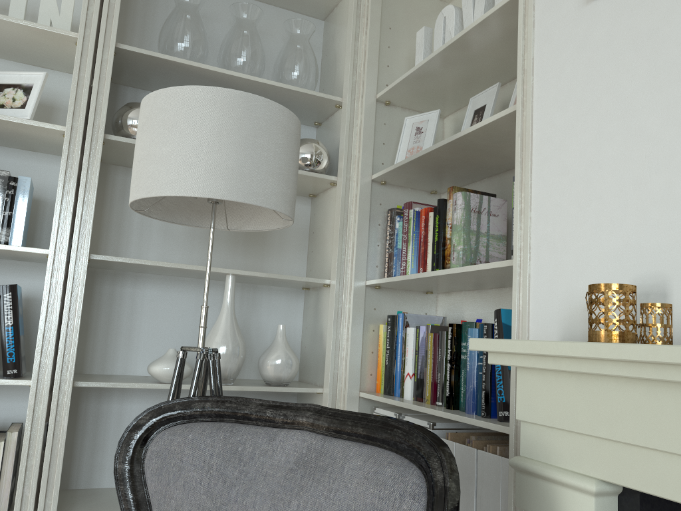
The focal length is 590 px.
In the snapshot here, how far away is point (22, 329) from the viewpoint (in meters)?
1.96

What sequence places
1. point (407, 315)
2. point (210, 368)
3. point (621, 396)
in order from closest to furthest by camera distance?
point (621, 396)
point (210, 368)
point (407, 315)

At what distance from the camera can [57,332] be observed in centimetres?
188

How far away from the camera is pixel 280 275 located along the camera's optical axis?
7.15 ft

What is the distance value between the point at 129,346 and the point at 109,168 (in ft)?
2.26

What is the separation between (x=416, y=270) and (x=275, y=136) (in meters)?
0.81

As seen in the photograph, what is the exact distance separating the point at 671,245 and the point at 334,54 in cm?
186

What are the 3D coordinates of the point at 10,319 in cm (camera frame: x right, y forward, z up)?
(-103, 183, -20)

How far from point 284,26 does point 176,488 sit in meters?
1.95

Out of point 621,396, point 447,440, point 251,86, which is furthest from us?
point 251,86

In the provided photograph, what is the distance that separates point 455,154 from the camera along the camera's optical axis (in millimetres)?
1907

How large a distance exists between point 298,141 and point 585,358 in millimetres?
943

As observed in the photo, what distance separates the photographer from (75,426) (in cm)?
214

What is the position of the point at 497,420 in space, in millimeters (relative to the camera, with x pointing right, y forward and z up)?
(411, 1547, -432)

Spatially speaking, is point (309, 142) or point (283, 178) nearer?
point (283, 178)

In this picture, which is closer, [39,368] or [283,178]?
[283,178]

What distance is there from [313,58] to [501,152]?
1001 mm

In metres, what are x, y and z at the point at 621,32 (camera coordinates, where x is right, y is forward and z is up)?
(0.57, 1.19, 0.45)

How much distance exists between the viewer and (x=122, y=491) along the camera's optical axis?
124cm

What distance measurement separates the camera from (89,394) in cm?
217

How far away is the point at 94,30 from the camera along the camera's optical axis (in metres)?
1.95

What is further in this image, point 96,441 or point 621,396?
point 96,441

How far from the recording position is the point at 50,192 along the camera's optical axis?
2.19m
